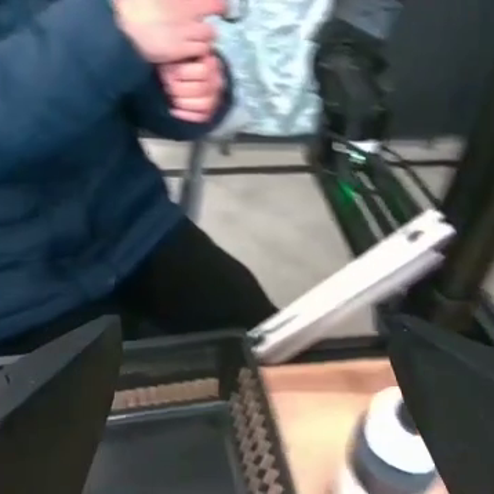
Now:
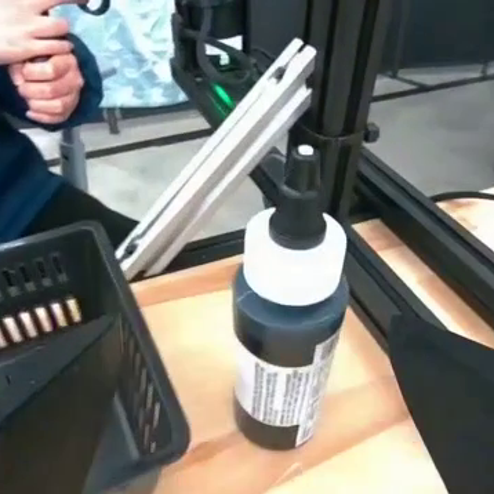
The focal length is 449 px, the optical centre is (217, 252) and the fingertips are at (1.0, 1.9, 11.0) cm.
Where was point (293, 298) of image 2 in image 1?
[398, 464]
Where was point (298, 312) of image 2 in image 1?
[400, 473]
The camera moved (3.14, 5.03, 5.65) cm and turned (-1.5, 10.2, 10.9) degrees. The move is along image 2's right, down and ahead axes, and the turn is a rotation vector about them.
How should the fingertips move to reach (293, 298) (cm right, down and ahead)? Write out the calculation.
Same point in image 1: (398, 464)
Lens distortion: small
With the camera's turn undone = (398, 464) rotated by (1.5, -10.2, -10.9) degrees = (342, 410)
Parallax in y = 410 - 298 = 112 px
Pixels from centre = 410 - 252 = 158 px
Depth = (focal length * move down - pixels from centre * move ahead) / parallax = (449 * 5.03 - 158 * 5.65) / 112 = (2258.47 - 892.7) / 112 = 1365.77 / 112 = 12.2 cm
Right of the camera = (x - centre x) * depth / focal length = (293 - 217) * 12.2 / 449 = 2.1 cm
Down from the camera = (y - centre y) * depth / focal length = (298 - 252) * 12.2 / 449 = 1.2 cm
Offset = (right, down, depth) - fingertips = (2.1, 1.2, 12.2) - (1.0, 1.9, 11.0) = (1.1, -0.7, 1.2) cm
Is that point where the fingertips would close? maybe
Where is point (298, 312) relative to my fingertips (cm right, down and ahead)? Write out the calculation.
Same point in image 1: (400, 473)
Lens distortion: small
With the camera's turn undone = (400, 473) rotated by (1.5, -10.2, -10.9) degrees = (345, 418)
Parallax in y = 418 - 312 = 106 px
Pixels from centre = 418 - 252 = 166 px
Depth = (focal length * move down - pixels from centre * move ahead) / parallax = (449 * 5.03 - 166 * 5.65) / 106 = (2258.47 - 937.9) / 106 = 1320.57 / 106 = 12.5 cm
Right of the camera = (x - centre x) * depth / focal length = (298 - 217) * 12.5 / 449 = 2.3 cm
Down from the camera = (y - centre y) * depth / focal length = (312 - 252) * 12.5 / 449 = 1.7 cm
Offset = (right, down, depth) - fingertips = (2.3, 1.7, 12.5) - (1.0, 1.9, 11.0) = (1.3, -0.2, 1.5) cm
Is that point where the fingertips would close? no
